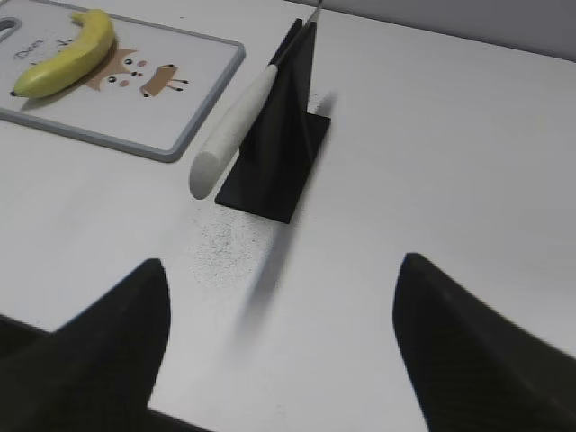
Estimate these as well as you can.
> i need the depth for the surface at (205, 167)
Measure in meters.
About 0.280 m
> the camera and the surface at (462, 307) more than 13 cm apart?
No
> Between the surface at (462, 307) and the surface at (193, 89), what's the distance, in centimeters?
About 49.0 cm
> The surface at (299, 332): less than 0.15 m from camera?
No
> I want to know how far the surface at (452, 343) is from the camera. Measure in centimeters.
About 8.8 cm
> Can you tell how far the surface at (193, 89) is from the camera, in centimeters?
About 53.0 cm
